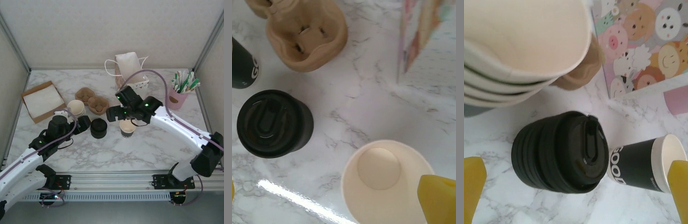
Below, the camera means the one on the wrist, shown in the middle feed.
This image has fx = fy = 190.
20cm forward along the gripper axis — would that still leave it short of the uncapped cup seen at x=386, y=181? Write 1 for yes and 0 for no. 0
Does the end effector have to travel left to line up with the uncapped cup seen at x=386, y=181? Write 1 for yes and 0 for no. 0
